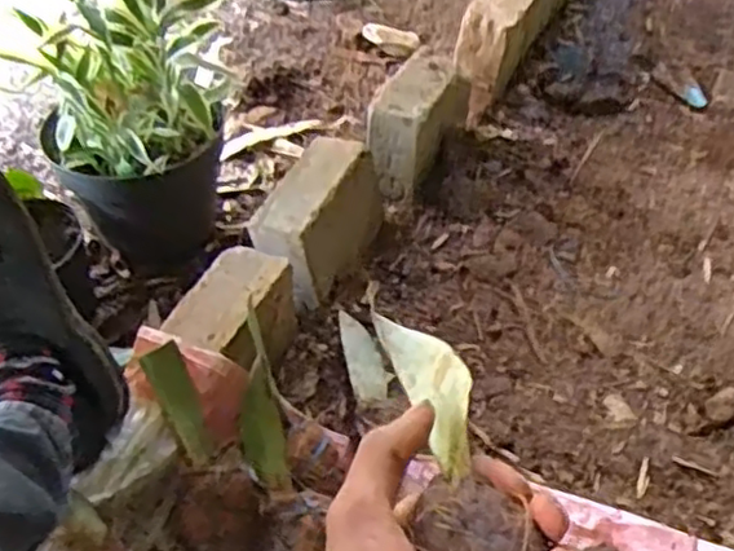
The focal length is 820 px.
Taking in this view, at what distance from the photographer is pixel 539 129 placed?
129.8 centimetres

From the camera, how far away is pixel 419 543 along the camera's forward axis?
277 millimetres

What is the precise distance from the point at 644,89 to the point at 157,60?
2.723ft

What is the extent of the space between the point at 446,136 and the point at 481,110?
14.7 centimetres

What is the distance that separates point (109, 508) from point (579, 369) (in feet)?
1.82

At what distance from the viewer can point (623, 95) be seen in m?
1.37

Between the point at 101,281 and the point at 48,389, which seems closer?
the point at 48,389

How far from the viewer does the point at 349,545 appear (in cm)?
27.0

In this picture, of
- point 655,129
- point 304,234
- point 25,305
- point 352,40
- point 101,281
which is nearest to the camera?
point 25,305

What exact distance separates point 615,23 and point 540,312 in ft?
2.41

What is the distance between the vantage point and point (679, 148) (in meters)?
1.29

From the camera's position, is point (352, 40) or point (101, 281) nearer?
point (101, 281)

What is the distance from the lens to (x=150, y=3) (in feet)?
3.00

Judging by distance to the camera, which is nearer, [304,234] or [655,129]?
[304,234]

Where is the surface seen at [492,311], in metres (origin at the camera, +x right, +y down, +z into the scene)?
(0.158, 0.048, 1.033)

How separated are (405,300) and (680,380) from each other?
34.3cm

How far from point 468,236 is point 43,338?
0.63m

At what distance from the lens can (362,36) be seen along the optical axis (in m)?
1.47

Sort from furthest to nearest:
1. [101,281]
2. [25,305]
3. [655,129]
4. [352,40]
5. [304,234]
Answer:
[352,40], [655,129], [101,281], [304,234], [25,305]

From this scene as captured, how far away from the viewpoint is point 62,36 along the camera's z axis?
0.92 metres

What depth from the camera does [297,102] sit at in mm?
1360

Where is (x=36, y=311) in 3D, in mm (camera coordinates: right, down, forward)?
(-265, 30, 648)

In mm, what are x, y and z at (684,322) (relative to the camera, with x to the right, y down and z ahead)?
(397, 62, 1030)
